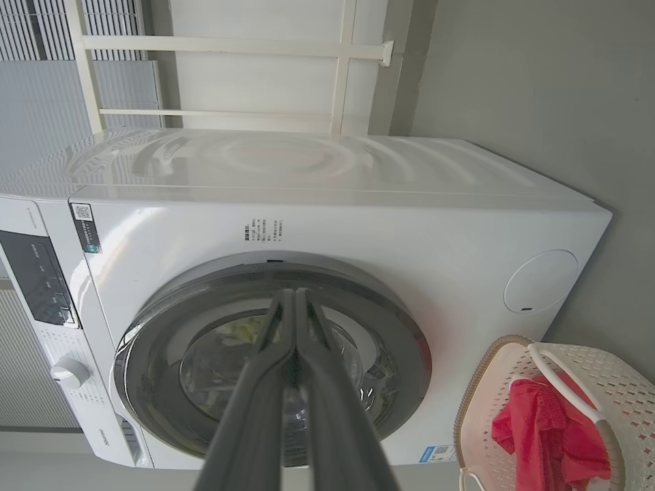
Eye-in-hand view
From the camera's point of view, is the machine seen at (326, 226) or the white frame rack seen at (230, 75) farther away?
the white frame rack
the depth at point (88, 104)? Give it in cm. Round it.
86 cm
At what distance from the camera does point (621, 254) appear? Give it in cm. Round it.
43 cm
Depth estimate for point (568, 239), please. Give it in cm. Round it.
43 cm
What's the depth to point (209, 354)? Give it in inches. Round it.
20 in
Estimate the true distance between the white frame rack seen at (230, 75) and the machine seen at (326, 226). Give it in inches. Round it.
32 in
